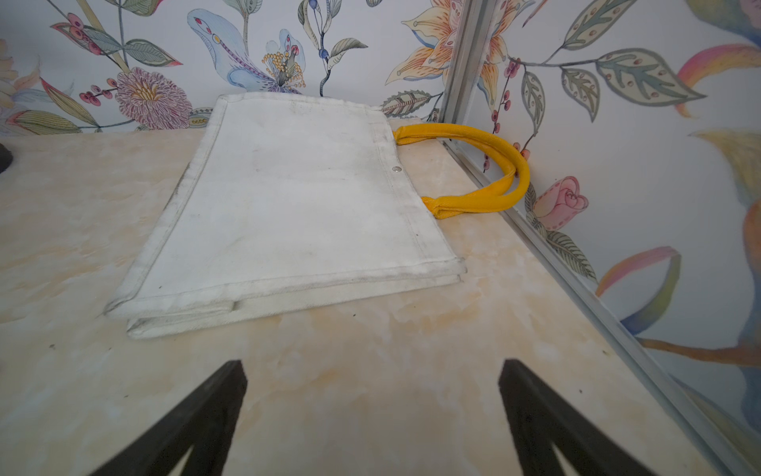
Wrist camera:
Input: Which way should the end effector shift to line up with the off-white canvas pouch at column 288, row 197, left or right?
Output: Left for the off-white canvas pouch at column 288, row 197.
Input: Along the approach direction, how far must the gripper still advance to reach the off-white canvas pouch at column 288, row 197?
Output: 7.7 in in the pointing direction.
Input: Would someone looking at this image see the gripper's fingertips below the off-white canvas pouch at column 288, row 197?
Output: Yes.
